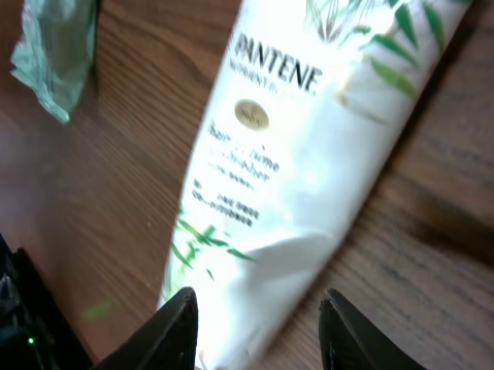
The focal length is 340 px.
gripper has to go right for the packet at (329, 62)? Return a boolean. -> true
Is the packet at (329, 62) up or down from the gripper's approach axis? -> up
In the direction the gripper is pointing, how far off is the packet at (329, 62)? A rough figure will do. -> 2 centimeters
